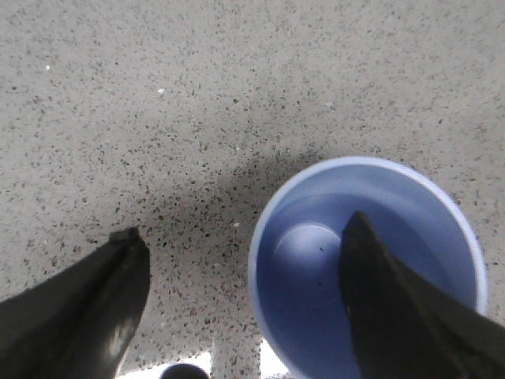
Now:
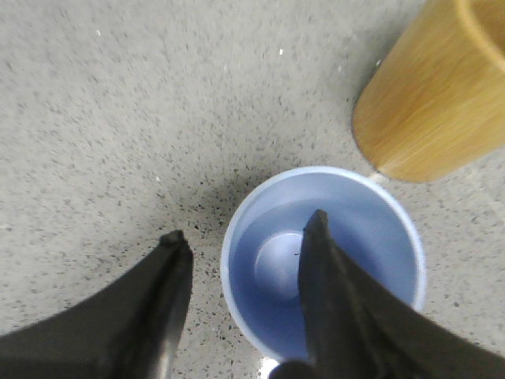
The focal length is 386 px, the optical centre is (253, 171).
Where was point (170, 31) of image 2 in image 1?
out of view
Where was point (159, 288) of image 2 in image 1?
on the gripper
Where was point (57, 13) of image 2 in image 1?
out of view
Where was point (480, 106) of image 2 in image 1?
out of view
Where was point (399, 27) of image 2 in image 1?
out of view
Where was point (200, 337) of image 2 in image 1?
[496, 276]
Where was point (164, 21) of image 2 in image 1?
out of view
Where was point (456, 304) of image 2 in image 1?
out of view
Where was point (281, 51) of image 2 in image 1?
out of view
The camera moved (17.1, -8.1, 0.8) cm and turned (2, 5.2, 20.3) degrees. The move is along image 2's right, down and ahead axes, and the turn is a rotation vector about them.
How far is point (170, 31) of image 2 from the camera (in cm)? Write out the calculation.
Match in image 1: out of view, so can't triangulate
Depth by eye ≈ 29.2 cm
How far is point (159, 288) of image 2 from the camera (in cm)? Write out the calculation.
Match in image 1: it moves with the camera, so can't triangulate
Depth by eye ≈ 8.7 cm
